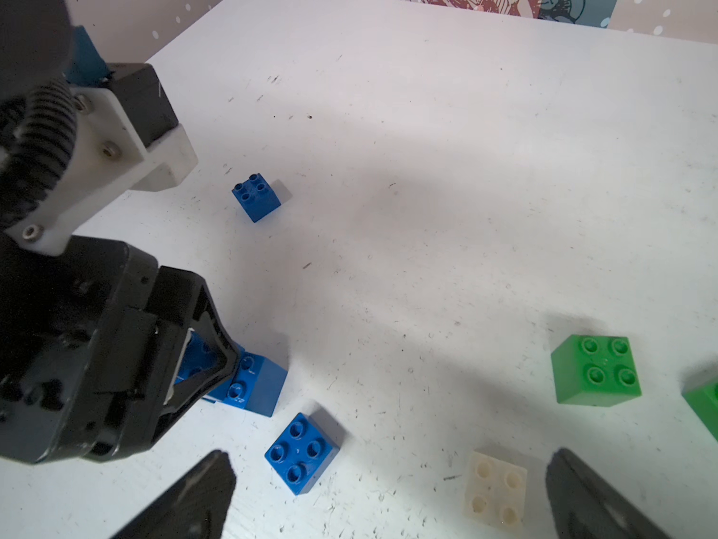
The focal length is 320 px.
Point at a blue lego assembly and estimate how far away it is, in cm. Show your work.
Pixel: (301, 454)
Edges: (278, 438), (322, 472)
Size in the image = sqrt((322 - 278)^2 + (472 - 438)^2) = 56 px
Real size ≈ 3.4 cm
Depth = focal length * real size / size in the image = 320 * 3.4 / 56 = 19.4 cm
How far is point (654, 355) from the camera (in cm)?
22.0
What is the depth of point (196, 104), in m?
0.418
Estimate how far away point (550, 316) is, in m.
0.240
